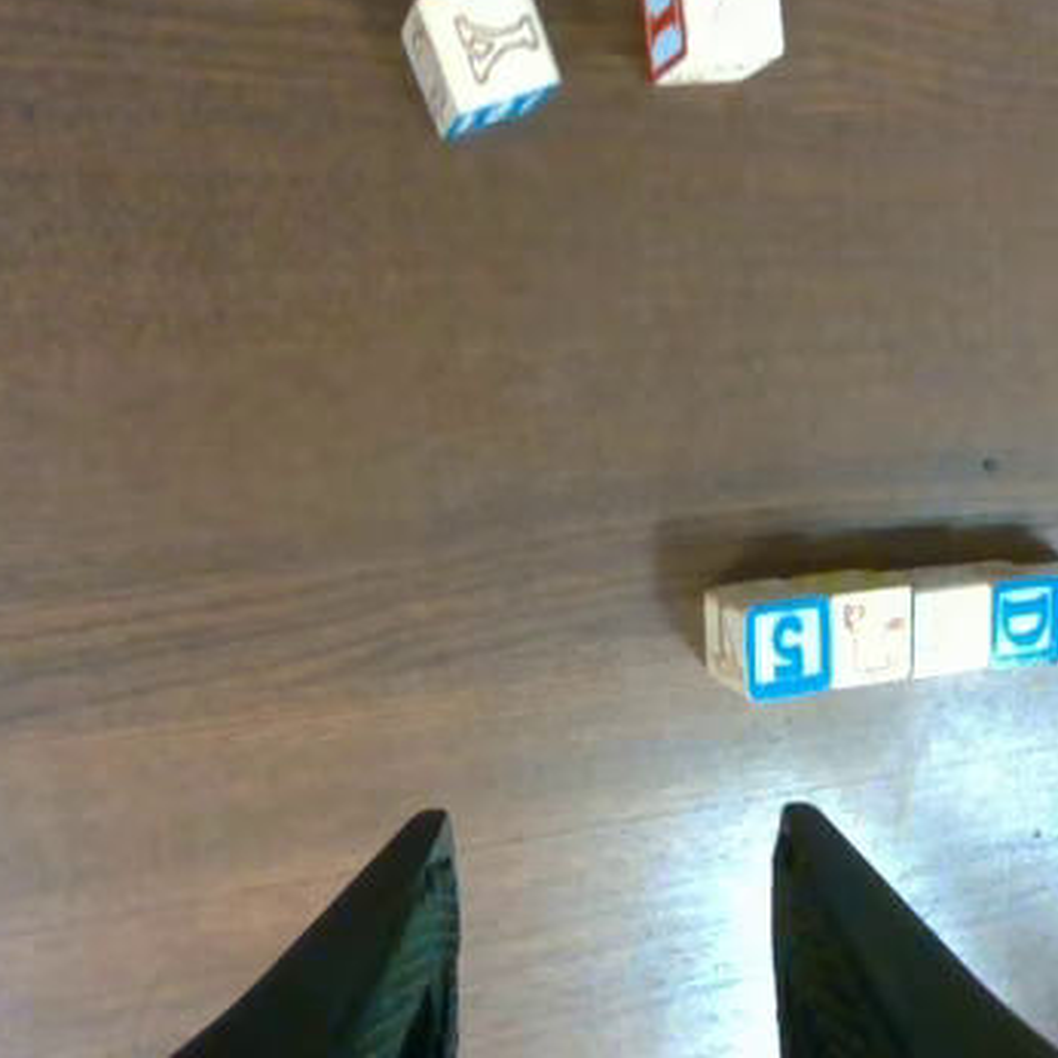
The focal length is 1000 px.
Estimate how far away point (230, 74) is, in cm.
26.6
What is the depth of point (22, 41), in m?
0.25
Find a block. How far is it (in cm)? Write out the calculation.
Position in the image: (720, 29)
Edge pixels: (646, 21), (781, 21)
Apparent size = 781 - 646 = 135 px
Physical size ≈ 3.9 cm
Depth = focal length * physical size / apparent size = 1000 * 3.9 / 135 = 28.9 cm
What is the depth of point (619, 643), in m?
0.32
